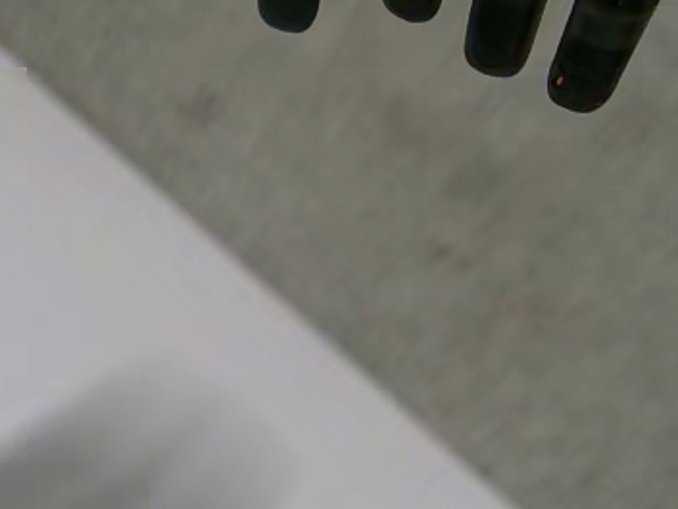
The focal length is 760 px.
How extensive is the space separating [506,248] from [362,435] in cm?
16.1

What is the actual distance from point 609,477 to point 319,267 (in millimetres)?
254

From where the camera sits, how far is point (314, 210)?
555 mm

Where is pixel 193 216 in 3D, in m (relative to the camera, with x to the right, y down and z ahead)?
(-0.112, -0.029, 0.571)

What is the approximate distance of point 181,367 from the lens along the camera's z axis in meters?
0.44

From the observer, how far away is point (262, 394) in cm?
46.7

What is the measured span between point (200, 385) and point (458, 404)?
0.21 metres

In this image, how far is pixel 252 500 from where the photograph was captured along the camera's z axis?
39.6cm

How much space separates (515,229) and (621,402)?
0.14 m

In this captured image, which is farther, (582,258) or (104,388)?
(582,258)

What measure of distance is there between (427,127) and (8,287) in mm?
293

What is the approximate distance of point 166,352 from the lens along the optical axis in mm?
438

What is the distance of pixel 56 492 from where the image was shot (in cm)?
32.4

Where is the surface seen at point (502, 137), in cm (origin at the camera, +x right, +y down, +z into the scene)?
(10.8, -7.8, 52.2)

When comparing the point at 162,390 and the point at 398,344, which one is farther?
the point at 398,344

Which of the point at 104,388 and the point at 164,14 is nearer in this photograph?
the point at 104,388

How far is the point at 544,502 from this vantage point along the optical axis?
1.849 ft

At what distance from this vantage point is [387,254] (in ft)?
1.81

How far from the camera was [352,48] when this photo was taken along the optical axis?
530 mm

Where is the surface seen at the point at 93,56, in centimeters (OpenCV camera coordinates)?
(-18.7, -15.1, 56.5)

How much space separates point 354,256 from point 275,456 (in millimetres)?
175
